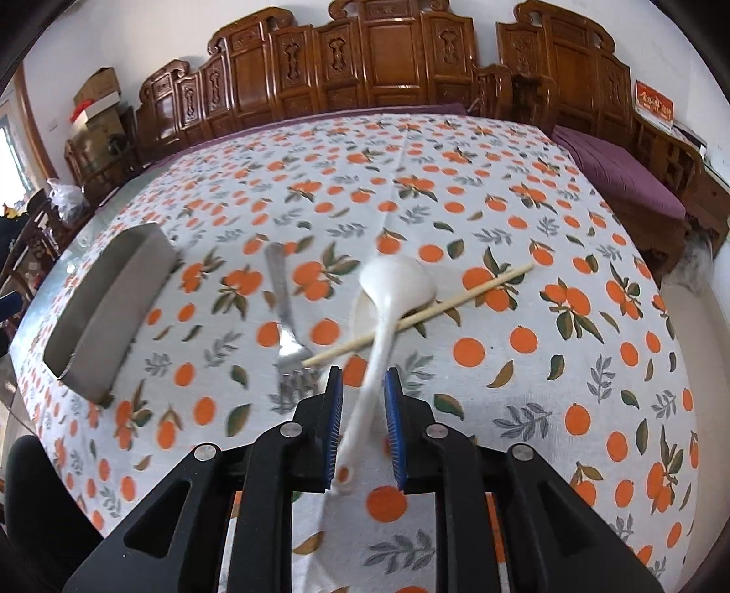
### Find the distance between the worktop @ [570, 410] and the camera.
5.2 inches

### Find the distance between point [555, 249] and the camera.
8.5 inches

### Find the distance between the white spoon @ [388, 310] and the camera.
7.2 inches

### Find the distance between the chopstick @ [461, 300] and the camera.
7.6 inches

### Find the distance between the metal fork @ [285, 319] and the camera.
8.1 inches

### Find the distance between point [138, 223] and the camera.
15.7 inches

